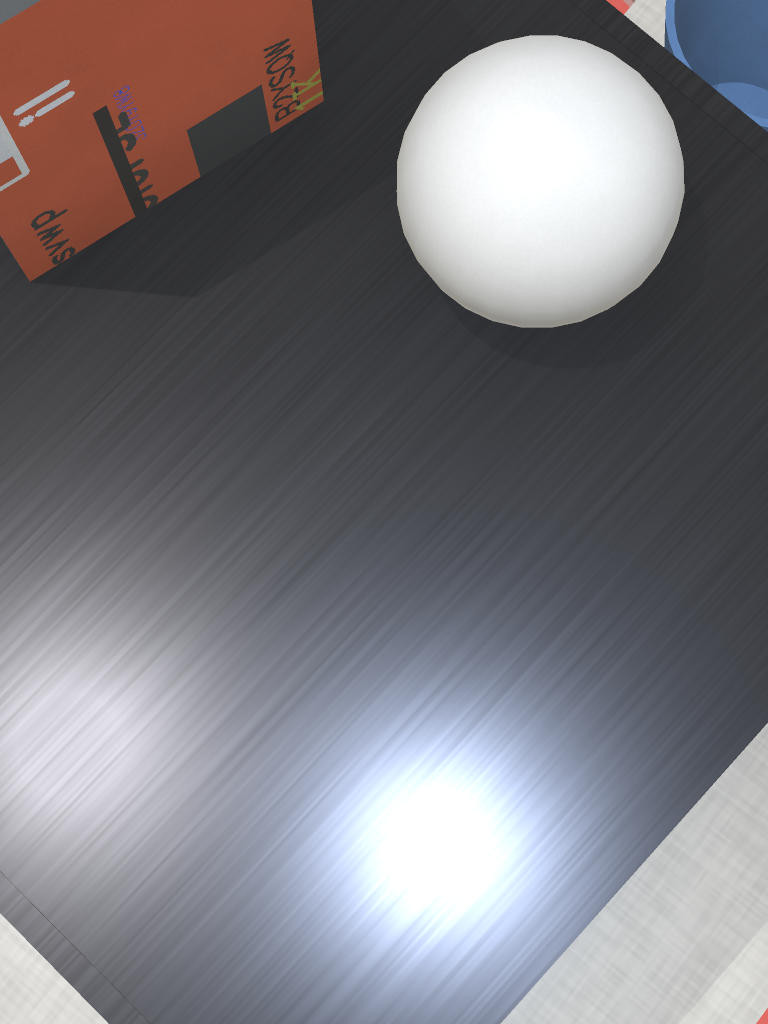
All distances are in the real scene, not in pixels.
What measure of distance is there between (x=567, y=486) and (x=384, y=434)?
0.047m

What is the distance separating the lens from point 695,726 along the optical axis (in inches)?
15.68

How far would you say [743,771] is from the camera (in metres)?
0.623

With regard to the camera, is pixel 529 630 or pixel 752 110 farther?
pixel 752 110

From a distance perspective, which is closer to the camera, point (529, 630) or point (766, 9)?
point (529, 630)

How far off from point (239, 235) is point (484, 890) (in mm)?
173

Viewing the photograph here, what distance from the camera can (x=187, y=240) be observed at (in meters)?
0.428

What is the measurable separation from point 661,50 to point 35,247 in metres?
0.168

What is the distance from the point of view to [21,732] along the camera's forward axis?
401 millimetres

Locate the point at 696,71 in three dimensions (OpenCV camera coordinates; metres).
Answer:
(0.123, -0.173, 0.664)

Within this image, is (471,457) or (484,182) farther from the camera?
(471,457)

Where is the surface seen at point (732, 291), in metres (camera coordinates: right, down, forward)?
(0.087, -0.055, 0.422)

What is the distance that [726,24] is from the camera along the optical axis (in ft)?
2.109

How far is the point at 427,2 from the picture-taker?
1.449ft

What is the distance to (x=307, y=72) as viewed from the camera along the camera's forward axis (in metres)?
0.416

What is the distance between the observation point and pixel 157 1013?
0.386 metres

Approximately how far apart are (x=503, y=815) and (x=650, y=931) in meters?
0.241
